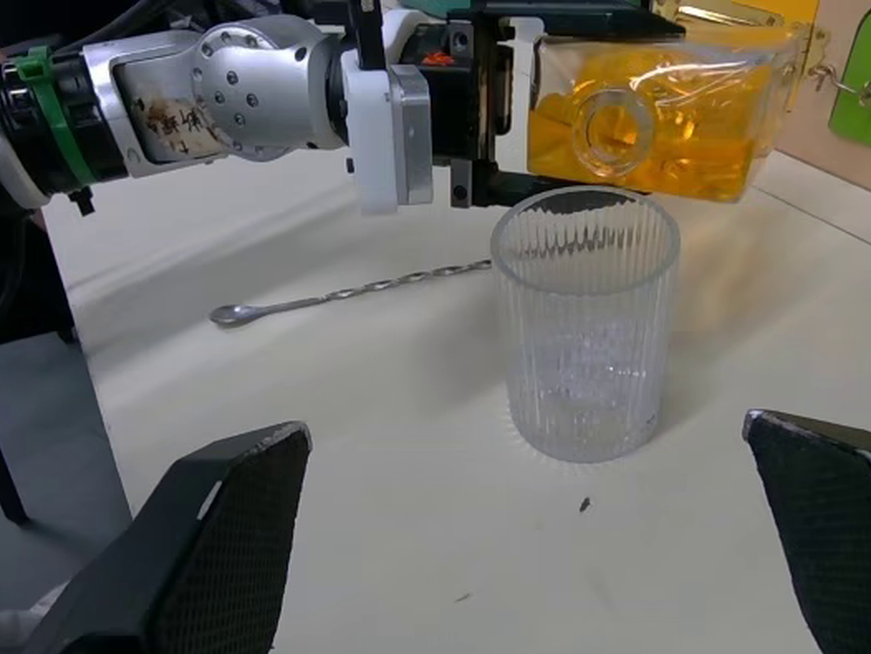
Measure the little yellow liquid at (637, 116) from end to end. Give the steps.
Physical span: about 8.6 cm
Opposite edges: (536, 103), (764, 134)
Span in the image = sqrt((764 - 536)^2 + (134 - 103)^2) = 230 px
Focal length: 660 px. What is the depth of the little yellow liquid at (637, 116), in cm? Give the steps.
Distance from the camera = focal length * physical span / span in the image = 660 * 8.6 / 230 = 24.7 cm
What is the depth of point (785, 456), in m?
0.094
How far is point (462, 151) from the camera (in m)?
0.264
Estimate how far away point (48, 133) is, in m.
0.279
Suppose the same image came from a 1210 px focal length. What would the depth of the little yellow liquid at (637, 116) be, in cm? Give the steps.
Distance from the camera = focal length * physical span / span in the image = 1210 * 8.6 / 230 = 45.2 cm
